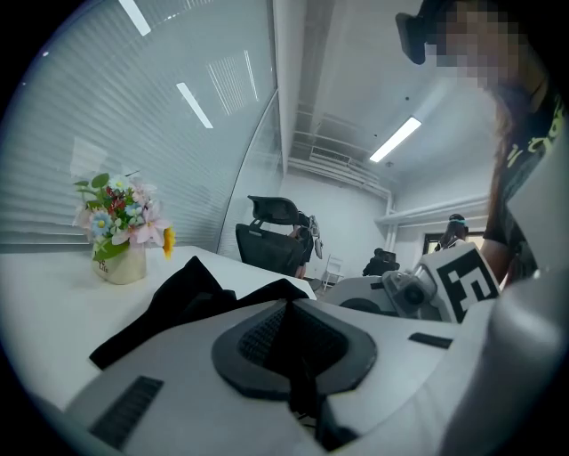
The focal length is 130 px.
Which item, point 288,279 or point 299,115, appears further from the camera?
point 299,115

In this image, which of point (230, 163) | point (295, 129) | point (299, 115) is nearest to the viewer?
point (230, 163)

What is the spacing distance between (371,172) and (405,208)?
1248 millimetres

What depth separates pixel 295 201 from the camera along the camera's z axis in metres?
3.238

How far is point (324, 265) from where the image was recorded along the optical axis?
10.503 feet

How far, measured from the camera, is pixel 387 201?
3298mm

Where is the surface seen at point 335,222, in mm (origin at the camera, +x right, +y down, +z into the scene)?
(1238, -192, 3248)

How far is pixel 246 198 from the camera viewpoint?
123.2 cm

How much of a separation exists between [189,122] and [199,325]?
66.7 centimetres

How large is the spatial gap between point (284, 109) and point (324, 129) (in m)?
1.417

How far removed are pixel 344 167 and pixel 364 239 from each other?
1.876 m

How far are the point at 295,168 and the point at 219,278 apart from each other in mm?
3454

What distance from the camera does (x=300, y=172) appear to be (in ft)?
10.859

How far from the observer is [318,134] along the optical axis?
260.8 cm

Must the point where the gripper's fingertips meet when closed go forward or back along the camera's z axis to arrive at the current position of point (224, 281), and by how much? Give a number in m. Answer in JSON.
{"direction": "forward", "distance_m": 0.238}

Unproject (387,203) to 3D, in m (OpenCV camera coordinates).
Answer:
(2.903, -0.760, 3.296)

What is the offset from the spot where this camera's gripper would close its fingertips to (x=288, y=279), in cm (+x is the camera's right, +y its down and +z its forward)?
(0.1, 16.1, 45.2)

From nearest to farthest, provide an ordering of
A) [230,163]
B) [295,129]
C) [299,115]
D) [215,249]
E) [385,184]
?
[230,163]
[215,249]
[299,115]
[295,129]
[385,184]

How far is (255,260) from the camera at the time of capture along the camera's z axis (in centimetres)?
86.3

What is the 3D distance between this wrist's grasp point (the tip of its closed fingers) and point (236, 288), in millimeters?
285

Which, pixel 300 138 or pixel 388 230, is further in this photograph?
pixel 388 230

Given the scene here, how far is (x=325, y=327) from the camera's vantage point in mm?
65

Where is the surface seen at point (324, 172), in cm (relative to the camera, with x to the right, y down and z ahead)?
(93.5, -139.4, 303.4)

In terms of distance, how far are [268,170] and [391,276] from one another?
185.0 cm

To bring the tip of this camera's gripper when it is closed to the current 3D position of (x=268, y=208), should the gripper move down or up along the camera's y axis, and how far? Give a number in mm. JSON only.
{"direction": "up", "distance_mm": 179}

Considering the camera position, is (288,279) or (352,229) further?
(352,229)

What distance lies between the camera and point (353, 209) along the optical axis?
3279 millimetres
